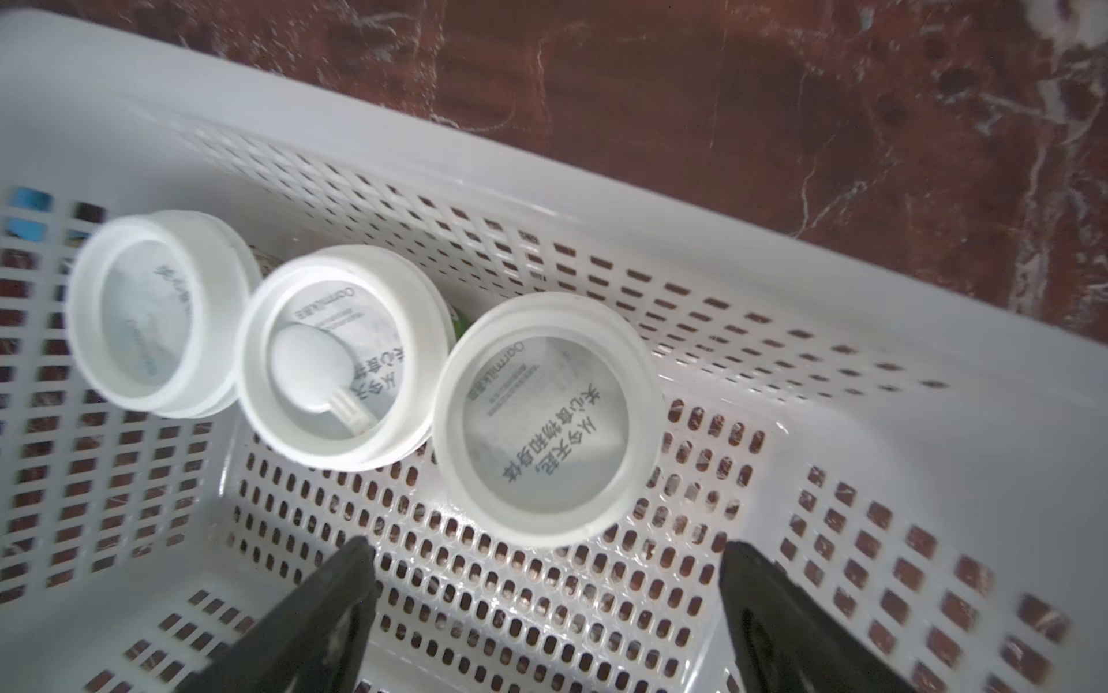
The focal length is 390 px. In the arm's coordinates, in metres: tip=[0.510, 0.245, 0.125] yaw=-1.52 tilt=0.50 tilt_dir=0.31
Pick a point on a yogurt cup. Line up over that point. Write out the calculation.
Yogurt cup: pixel (538, 421)
Where the gripper would land: (556, 526)
Offset right in the image ~ -0.007 m
Offset up in the image ~ 0.027 m
Image right, in the arm's axes = (cos(yaw), sin(yaw)) = (cos(-1.52), sin(-1.52)) = (0.051, -0.999)
Image up, in the arm's axes = (-sin(yaw), cos(yaw)) = (0.999, 0.051)
Move = offset right * image right + offset up * image up = -0.007 * (0.051, -0.999) + 0.027 * (0.999, 0.051) = (0.027, 0.008) m
Goal = tip + move = (0.510, 0.245) + (0.027, 0.008) = (0.537, 0.253) m
Distance to move = sqrt(0.027**2 + 0.008**2) = 0.028 m
Already lined up (within 0.02 m)? 0.028 >= 0.02, so no
